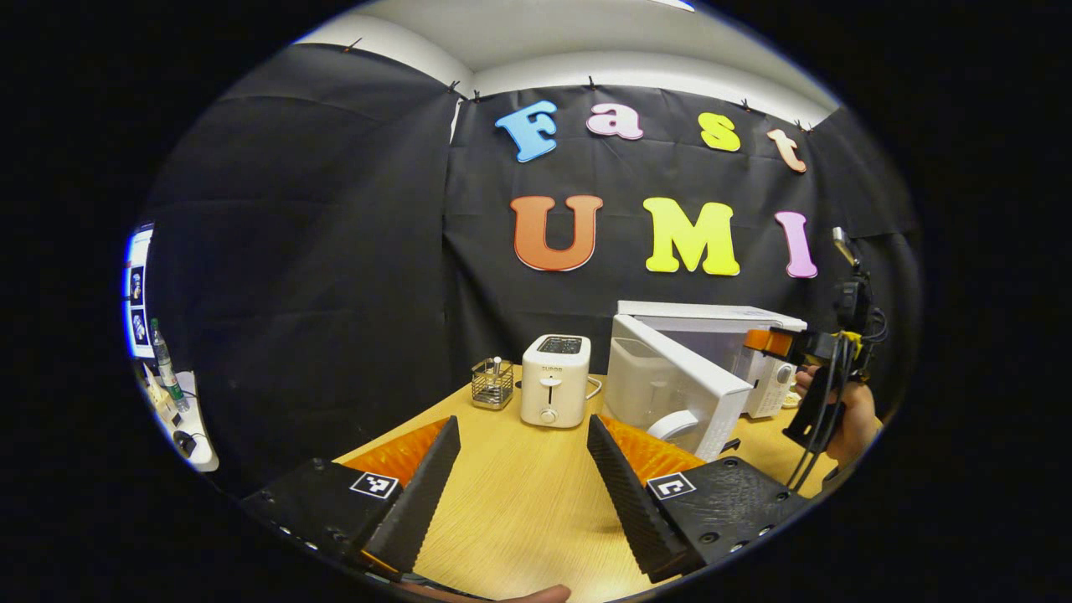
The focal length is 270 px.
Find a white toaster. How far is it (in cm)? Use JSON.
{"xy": [556, 354], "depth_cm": 46.7}
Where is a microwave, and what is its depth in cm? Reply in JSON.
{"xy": [690, 379], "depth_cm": 17.3}
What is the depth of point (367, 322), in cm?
69.2
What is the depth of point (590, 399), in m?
0.584
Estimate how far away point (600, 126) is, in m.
0.788
